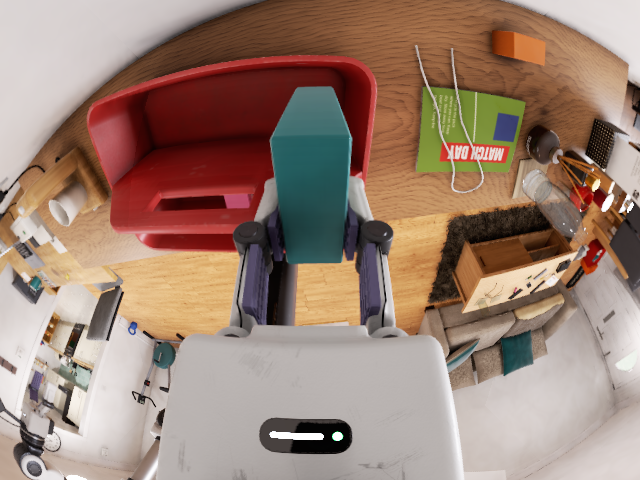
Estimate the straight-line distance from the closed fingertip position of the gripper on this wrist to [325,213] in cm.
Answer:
3.1

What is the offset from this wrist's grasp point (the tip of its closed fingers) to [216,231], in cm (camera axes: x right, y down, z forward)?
(-8.7, 1.0, 6.5)

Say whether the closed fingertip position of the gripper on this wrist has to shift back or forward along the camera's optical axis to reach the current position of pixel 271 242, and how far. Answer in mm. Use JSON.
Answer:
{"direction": "back", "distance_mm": 22}

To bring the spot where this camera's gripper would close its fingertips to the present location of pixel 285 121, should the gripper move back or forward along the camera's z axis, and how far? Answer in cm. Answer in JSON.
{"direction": "back", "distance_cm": 4.0}

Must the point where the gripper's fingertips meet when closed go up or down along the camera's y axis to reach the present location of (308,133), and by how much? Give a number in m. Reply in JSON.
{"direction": "up", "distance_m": 0.021}

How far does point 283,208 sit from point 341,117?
0.157 ft

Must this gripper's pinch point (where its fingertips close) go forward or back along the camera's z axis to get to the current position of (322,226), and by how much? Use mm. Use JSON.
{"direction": "back", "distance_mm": 25}

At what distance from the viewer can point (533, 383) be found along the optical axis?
1.992 metres

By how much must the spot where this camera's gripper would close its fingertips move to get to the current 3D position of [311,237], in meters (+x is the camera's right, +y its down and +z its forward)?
(-0.001, 0.017, -0.020)

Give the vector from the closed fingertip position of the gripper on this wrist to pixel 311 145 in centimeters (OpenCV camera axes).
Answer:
(0.0, -1.6, -5.2)

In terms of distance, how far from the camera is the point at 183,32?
222 millimetres

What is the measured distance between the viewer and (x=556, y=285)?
202.5cm

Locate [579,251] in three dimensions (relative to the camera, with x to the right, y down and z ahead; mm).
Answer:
(3287, 146, 1831)

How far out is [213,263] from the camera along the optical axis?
1.862 m

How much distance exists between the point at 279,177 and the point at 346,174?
0.085 ft

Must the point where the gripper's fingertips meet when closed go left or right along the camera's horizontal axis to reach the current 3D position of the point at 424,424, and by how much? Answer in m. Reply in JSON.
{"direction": "right", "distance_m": 0.026}

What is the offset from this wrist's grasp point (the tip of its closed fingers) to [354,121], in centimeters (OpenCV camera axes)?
(4.5, -12.6, 13.6)

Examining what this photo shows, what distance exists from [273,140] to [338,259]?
0.069 meters

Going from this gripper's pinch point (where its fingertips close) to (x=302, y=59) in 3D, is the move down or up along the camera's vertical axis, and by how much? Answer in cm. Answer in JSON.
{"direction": "up", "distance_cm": 14.5}

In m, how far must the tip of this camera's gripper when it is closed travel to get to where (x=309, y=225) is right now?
0.028
